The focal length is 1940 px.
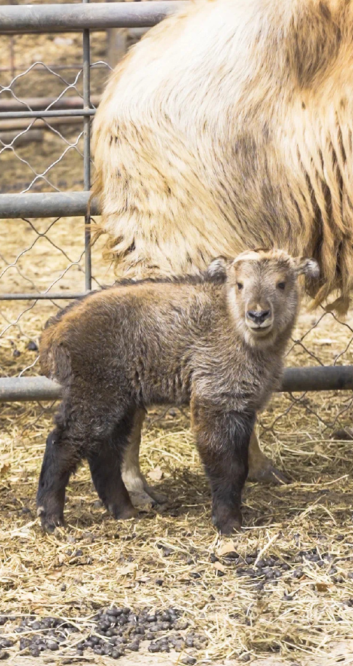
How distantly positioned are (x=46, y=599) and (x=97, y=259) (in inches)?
345

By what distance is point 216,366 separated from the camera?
731 centimetres

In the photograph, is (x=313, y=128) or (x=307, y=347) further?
(x=307, y=347)

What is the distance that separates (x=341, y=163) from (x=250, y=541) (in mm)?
1545

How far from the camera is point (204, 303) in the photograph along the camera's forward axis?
7.42 metres

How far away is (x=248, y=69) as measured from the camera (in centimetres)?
747

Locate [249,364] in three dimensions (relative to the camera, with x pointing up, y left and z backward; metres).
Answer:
(-0.12, -0.28, -7.30)

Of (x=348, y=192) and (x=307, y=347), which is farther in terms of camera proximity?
(x=307, y=347)

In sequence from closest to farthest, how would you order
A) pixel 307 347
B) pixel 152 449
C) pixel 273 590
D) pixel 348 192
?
1. pixel 273 590
2. pixel 348 192
3. pixel 152 449
4. pixel 307 347

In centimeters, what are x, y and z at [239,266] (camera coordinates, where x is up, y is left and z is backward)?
(25, -23, -720)

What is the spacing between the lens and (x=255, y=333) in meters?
7.16

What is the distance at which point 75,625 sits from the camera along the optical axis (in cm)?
603

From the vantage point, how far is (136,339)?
727 cm

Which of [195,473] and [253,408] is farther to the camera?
[195,473]

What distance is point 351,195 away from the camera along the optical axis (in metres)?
7.58

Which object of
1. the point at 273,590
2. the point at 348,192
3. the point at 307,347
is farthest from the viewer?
the point at 307,347

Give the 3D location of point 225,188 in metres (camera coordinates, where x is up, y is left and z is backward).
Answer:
(0.56, -0.19, -7.49)

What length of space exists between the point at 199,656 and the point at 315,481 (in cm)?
294

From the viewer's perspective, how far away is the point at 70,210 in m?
8.41

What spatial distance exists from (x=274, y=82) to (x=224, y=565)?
192cm

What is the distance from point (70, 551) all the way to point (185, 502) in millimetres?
1188

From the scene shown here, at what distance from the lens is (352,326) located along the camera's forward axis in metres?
12.6

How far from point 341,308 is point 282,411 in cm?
230
